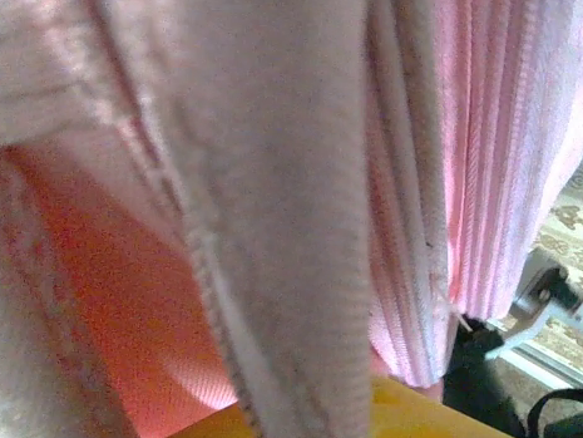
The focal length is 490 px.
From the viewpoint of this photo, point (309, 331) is 6 cm away.
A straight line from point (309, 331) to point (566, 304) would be 28 cm long.
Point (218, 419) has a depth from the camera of 7 cm.
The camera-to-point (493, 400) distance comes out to 27 cm.
